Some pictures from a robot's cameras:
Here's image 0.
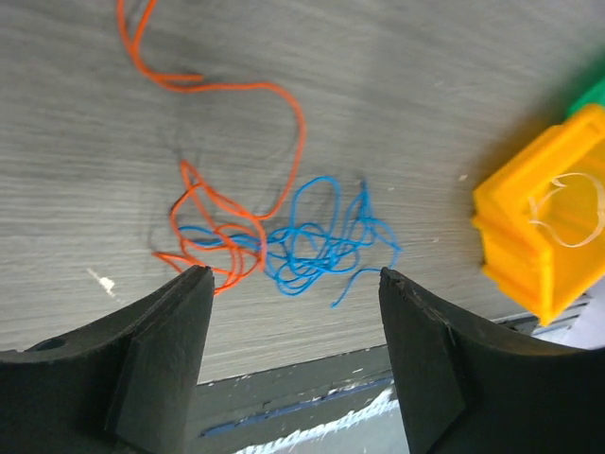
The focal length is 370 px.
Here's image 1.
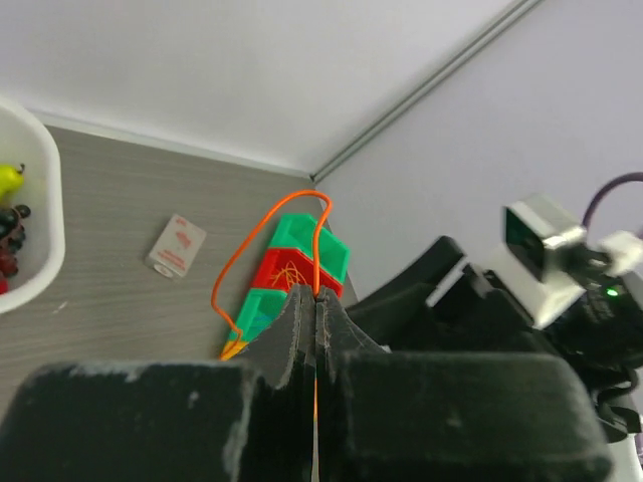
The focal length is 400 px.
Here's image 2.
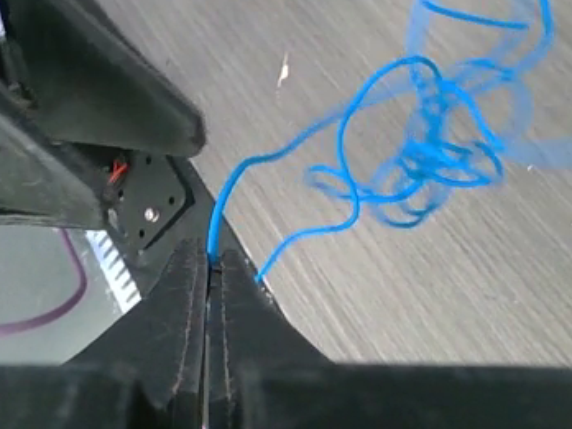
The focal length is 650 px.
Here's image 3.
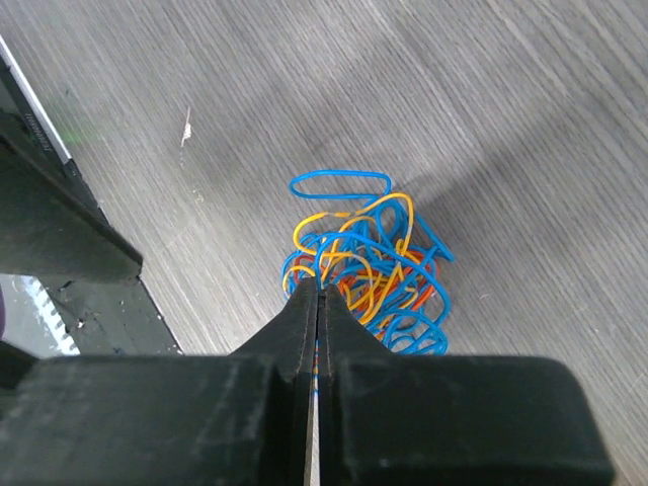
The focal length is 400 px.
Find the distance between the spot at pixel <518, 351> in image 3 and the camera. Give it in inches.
It's about 7.0 inches away.

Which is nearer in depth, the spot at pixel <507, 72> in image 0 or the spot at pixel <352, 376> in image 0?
I'd say the spot at pixel <507, 72> in image 0.

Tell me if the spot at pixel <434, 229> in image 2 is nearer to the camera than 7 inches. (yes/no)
No.

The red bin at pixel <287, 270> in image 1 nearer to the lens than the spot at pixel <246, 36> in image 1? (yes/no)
No.

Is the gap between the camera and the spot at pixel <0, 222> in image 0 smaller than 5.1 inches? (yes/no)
No.

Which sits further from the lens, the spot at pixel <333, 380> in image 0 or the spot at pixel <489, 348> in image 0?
The spot at pixel <333, 380> in image 0 is the more distant one.

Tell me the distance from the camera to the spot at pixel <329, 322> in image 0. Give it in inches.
Close to 12.7 inches.

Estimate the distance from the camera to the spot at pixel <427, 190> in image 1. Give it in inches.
38.2 inches, roughly.

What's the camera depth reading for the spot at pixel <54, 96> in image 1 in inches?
26.2 inches from the camera.

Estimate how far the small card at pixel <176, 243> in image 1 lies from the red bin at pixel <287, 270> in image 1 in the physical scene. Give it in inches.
Straight line: 9.7 inches.

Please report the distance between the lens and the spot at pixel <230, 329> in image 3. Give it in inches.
I'd say 9.8 inches.

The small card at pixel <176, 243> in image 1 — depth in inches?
Roughly 27.4 inches.

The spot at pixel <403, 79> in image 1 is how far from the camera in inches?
It's about 37.2 inches away.

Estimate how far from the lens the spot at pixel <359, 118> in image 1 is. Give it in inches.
Roughly 40.4 inches.

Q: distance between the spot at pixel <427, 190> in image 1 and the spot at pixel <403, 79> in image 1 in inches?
I'd say 10.7 inches.

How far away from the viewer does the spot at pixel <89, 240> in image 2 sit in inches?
Depth: 21.0 inches.

